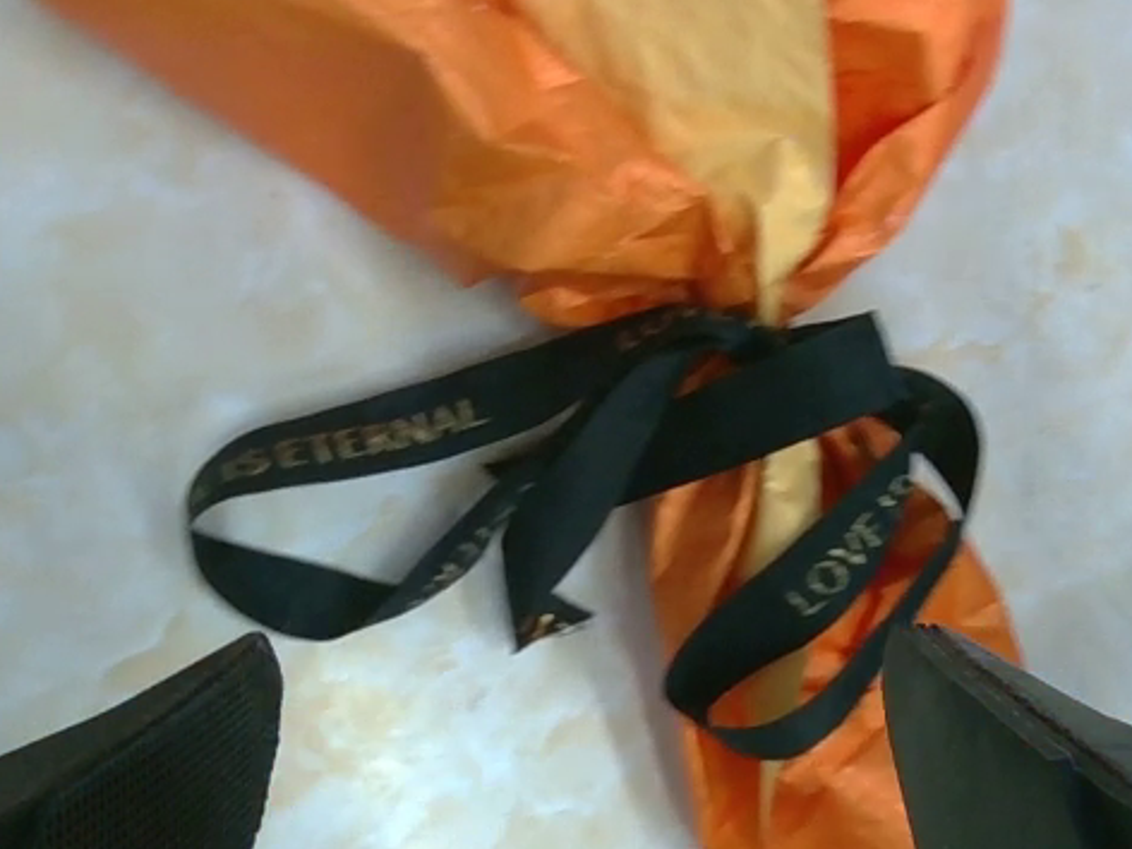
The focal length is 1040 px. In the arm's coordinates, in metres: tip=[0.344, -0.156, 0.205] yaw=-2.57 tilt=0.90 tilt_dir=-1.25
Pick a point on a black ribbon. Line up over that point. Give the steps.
Black ribbon: at (593, 459)
Spot straight below the gripper: (430, 578)
Offset right in the picture ≈ 0.043 m
Offset up in the picture ≈ 0.035 m
Picture right, in the arm's axes = (cos(yaw), sin(yaw)) = (cos(-2.57), sin(-2.57)) = (-0.841, -0.541)
Picture up, in the arm's axes = (-sin(yaw), cos(yaw)) = (0.541, -0.841)
Move = offset right * picture right + offset up * picture up = 0.043 * (-0.841, -0.541) + 0.035 * (0.541, -0.841) = (-0.017, -0.053) m
New position = tip + move = (0.344, -0.156) + (-0.017, -0.053) = (0.327, -0.209) m
Length of the move = sqrt((-0.017)^2 + (-0.053)^2) = 0.056 m
Lined up before the move (within 0.02 m)? 0.056 >= 0.02, so no
